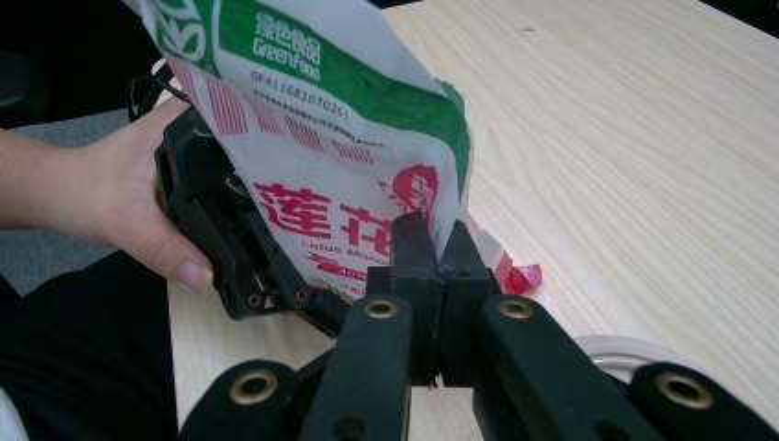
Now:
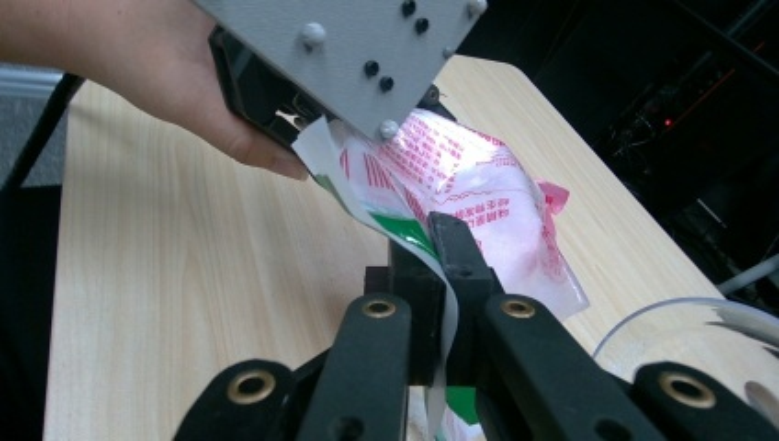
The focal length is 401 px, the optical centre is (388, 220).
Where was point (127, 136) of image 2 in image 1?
hidden
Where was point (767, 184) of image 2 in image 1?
out of view
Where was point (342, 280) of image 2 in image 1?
hidden
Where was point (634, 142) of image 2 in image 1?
out of view
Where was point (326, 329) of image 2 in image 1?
hidden
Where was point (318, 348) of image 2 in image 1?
hidden
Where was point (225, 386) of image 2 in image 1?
on the gripper
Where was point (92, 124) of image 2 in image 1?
hidden
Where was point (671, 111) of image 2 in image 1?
out of view
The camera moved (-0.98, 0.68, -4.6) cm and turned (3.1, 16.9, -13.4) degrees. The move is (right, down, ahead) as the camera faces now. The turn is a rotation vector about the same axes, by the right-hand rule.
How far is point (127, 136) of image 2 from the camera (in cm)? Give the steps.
Same point in image 1: hidden, so can't triangulate
Depth by eye ~ 29.6 cm
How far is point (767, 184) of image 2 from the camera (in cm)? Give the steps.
Same point in image 1: out of view, so can't triangulate
Depth by eye ~ 155.9 cm
